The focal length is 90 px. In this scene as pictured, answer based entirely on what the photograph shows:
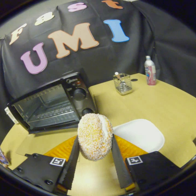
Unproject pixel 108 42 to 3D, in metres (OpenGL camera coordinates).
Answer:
(0.087, 0.505, -0.577)

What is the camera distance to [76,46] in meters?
0.567

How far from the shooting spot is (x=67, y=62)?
62.5 centimetres

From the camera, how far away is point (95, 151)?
95 millimetres

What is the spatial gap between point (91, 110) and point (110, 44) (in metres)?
0.630

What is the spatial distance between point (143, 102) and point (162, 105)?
3.41 inches

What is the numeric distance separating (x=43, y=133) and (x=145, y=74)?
91.2cm

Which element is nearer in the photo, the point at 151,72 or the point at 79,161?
the point at 79,161

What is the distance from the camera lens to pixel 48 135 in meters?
0.279

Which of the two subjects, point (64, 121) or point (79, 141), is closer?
point (79, 141)

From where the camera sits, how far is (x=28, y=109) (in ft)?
1.010

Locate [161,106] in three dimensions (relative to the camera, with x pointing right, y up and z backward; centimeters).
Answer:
(25.2, -3.5, -28.5)

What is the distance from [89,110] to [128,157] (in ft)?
0.670

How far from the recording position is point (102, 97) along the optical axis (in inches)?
18.58

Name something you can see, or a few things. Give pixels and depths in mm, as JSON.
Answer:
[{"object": "plate", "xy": [140, 135], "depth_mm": 208}, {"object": "counter", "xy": [165, 103], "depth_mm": 293}]

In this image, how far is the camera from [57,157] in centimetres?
6.7

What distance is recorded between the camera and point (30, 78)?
0.655 metres

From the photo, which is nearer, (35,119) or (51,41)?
(35,119)
